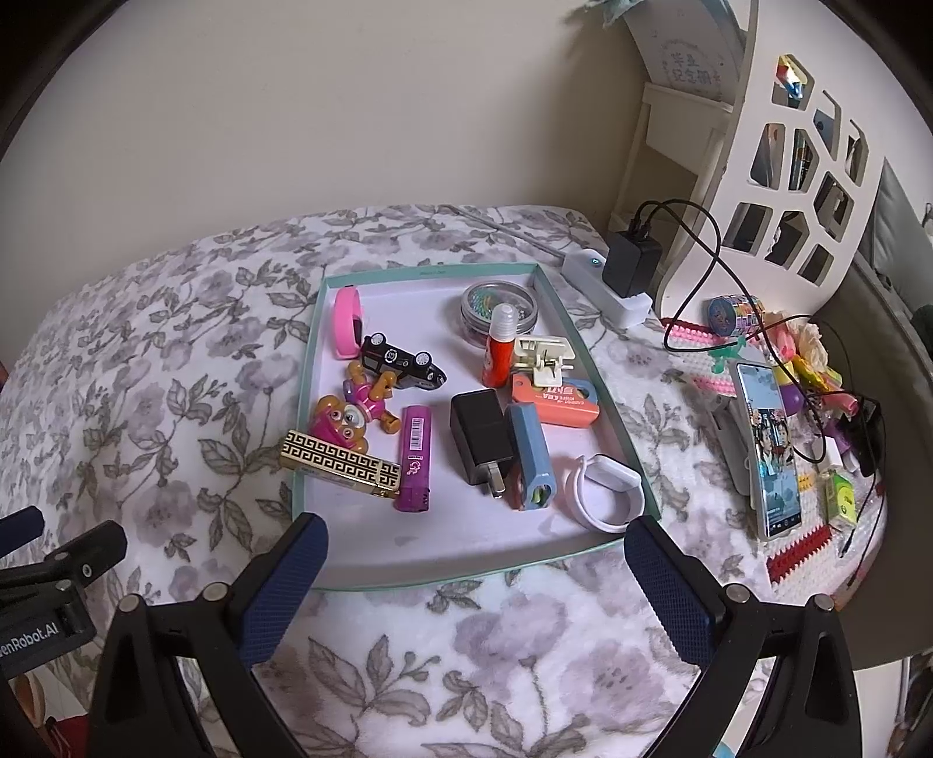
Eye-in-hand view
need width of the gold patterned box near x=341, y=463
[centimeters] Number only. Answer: 2.2
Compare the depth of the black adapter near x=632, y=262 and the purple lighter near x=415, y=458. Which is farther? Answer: black adapter
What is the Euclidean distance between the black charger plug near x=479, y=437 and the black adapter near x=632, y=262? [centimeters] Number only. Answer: 24.4
